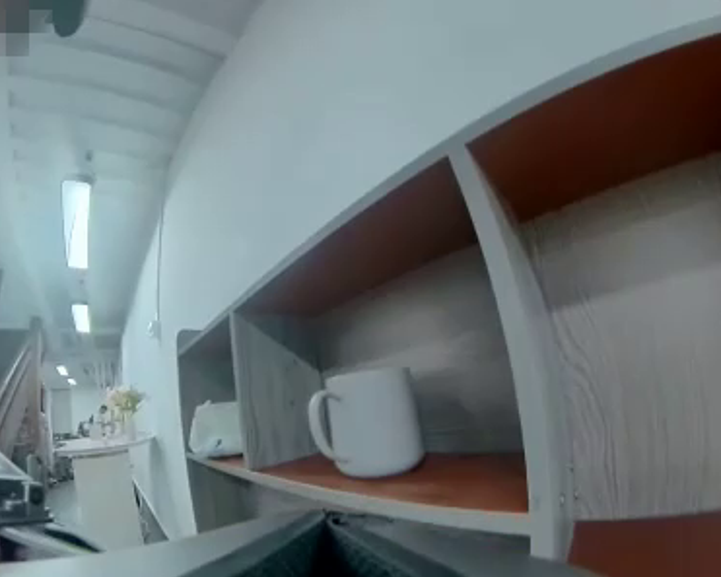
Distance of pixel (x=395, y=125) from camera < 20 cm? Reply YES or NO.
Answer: NO.
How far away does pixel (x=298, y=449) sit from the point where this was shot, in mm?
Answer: 340 mm.
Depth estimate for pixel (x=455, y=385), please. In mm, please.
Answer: 278 mm.
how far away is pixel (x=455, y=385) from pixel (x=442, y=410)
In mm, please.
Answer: 31 mm.
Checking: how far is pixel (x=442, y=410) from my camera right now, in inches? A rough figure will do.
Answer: 11 in.
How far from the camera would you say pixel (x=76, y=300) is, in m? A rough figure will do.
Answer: 2.63 m.
